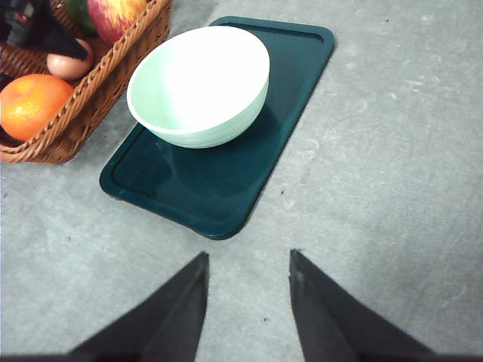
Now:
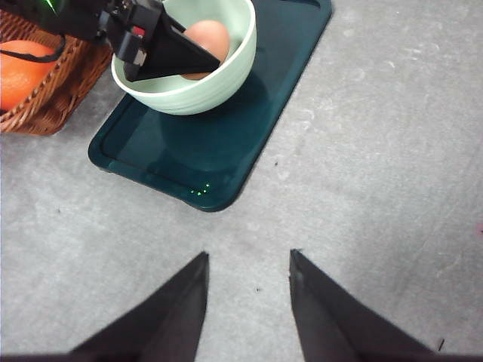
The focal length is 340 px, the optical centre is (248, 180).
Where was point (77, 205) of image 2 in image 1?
[87, 232]
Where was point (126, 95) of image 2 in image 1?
[137, 125]
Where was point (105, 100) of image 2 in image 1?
[116, 130]
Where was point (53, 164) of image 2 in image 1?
[65, 192]
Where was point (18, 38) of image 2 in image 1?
[35, 71]
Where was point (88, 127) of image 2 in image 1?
[100, 155]
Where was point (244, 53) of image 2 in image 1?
moved
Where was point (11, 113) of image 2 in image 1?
[27, 144]
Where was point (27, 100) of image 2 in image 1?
[43, 131]
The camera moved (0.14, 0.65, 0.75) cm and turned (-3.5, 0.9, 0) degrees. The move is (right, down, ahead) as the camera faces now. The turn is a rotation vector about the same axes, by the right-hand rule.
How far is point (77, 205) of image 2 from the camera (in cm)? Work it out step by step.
Match in image 1: (87, 232)
Lens distortion: small
With the camera's turn undone = (87, 232) rotated by (3.5, -0.9, 0) degrees = (82, 211)
Parallax in y = 211 - 205 = 6 px, too small to triangulate
Depth ≈ 31.8 cm
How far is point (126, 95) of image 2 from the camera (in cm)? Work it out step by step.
Match in image 1: (137, 125)
Lens distortion: small
With the camera's turn undone = (137, 125) rotated by (3.5, -0.9, 0) degrees = (130, 103)
Parallax in y = 103 - 95 = 8 px, too small to triangulate
Depth ≈ 36.2 cm
